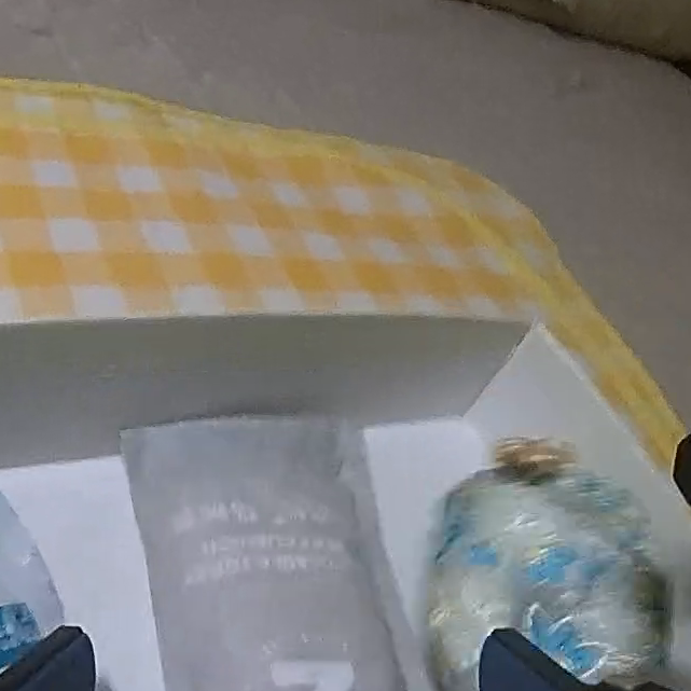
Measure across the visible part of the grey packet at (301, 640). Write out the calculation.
Physical span ≈ 5.9 cm
Endpoints: (162, 663), (390, 627)
Apparent span = √((390 − 162)² + (663 − 627)²) = 231 px
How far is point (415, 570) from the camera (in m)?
0.250
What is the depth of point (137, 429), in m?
0.229
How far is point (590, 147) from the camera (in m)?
0.637
